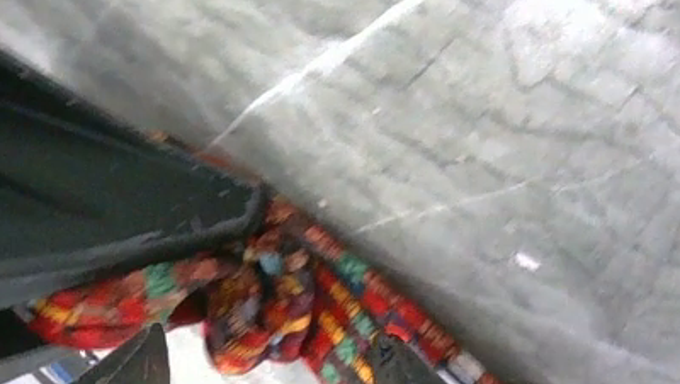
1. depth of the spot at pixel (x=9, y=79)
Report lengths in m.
Approx. 0.158 m.
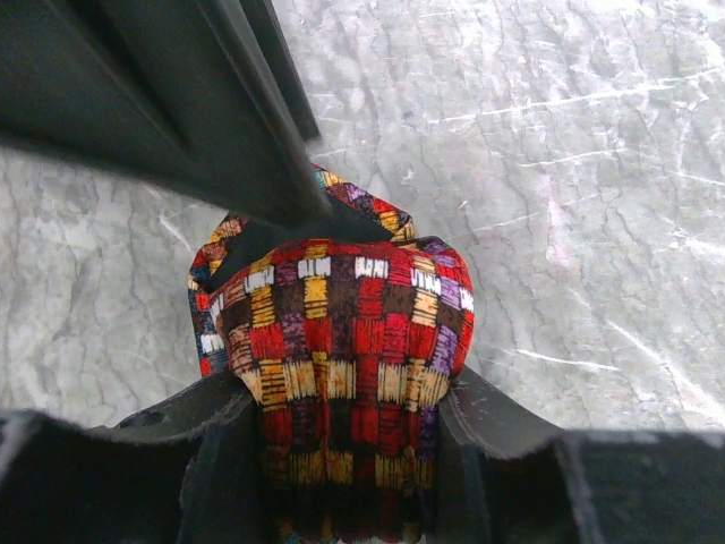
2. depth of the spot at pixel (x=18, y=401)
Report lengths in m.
Approx. 0.160 m.
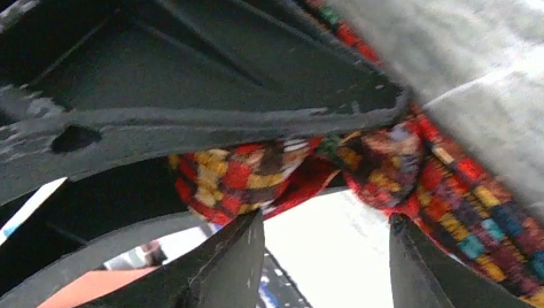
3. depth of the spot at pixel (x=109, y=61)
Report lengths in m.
Approx. 0.122 m.
